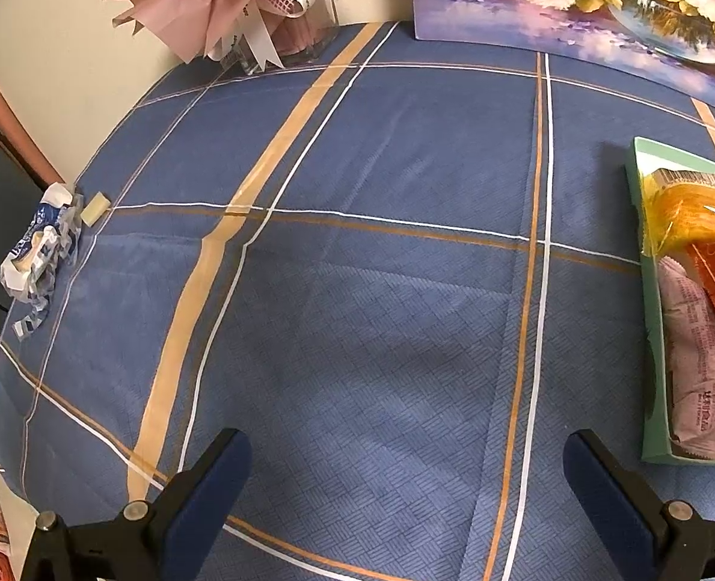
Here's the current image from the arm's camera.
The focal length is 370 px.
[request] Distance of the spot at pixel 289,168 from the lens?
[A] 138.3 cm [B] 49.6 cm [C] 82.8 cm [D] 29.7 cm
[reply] D
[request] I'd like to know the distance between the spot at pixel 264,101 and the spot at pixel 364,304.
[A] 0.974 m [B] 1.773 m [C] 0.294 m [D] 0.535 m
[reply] C
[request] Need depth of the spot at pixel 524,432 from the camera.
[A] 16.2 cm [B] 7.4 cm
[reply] A
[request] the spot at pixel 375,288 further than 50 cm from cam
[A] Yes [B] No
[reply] B
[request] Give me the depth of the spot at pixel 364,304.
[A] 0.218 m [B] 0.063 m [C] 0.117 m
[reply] A
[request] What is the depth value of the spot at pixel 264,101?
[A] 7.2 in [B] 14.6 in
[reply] B
